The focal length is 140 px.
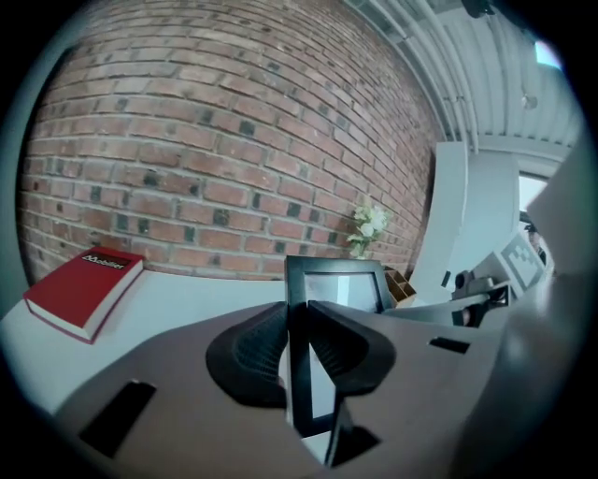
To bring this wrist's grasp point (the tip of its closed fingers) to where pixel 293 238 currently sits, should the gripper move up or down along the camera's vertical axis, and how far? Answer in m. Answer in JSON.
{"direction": "up", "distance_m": 0.047}

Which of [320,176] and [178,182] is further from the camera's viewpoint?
[320,176]

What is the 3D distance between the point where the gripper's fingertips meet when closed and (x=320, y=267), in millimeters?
31

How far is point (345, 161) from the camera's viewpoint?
1.461ft

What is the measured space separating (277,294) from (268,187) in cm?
28.5

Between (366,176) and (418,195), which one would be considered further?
(418,195)

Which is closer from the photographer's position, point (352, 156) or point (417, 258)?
point (352, 156)

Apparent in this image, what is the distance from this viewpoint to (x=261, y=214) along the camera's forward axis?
14.37 inches

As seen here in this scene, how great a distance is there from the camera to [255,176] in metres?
0.332

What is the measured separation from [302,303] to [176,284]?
1.088 feet

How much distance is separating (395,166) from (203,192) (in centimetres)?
83.1

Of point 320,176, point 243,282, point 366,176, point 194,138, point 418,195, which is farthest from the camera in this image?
point 418,195

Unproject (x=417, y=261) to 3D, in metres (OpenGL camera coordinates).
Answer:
(0.947, -0.203, -0.909)

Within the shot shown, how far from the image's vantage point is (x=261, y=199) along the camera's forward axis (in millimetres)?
355

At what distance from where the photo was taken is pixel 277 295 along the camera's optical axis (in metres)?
0.358

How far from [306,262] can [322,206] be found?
355mm

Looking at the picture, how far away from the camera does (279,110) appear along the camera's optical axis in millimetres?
309

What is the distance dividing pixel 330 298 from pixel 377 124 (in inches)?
28.91

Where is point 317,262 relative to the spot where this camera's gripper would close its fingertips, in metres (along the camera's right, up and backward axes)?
(0.010, 0.030, -0.013)

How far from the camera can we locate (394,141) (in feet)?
1.827

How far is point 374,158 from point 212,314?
2.429 ft

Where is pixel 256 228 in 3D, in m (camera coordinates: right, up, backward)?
(-0.109, 0.019, -0.368)

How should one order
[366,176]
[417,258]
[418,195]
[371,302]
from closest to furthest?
[371,302] → [366,176] → [418,195] → [417,258]

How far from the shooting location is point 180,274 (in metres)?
0.299

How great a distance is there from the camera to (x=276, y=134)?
1.065ft

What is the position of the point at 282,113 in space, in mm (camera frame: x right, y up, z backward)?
(-40, 335, -314)

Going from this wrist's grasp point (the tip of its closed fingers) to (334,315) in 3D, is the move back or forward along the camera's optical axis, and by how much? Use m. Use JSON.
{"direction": "back", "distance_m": 0.034}
